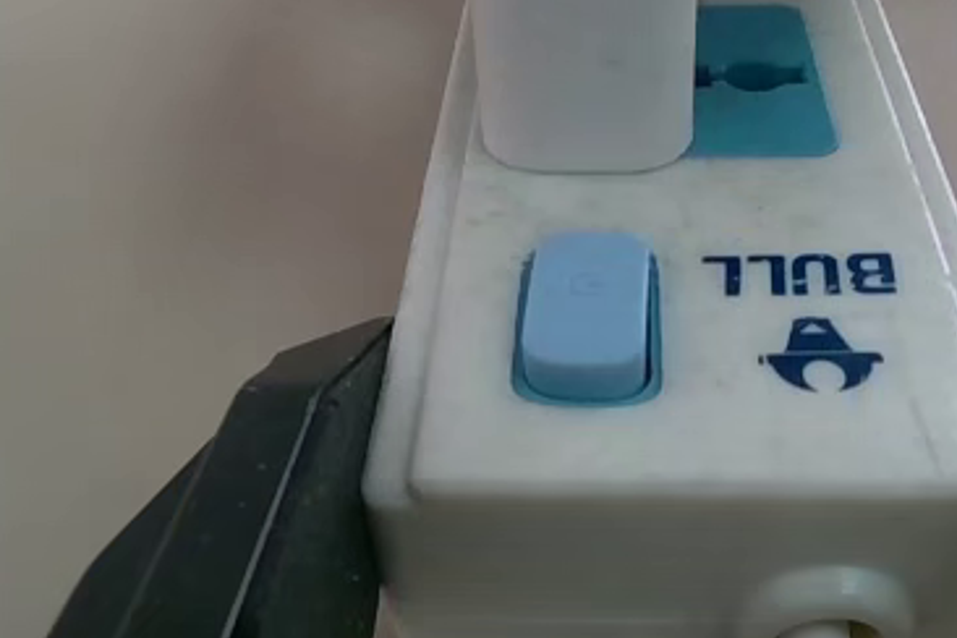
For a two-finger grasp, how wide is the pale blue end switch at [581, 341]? roughly 1.1cm
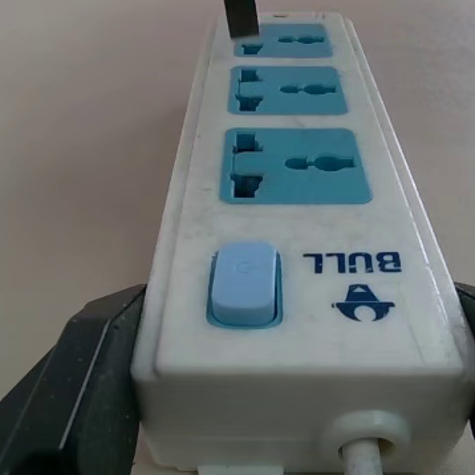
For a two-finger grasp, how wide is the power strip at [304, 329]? roughly 5.7cm
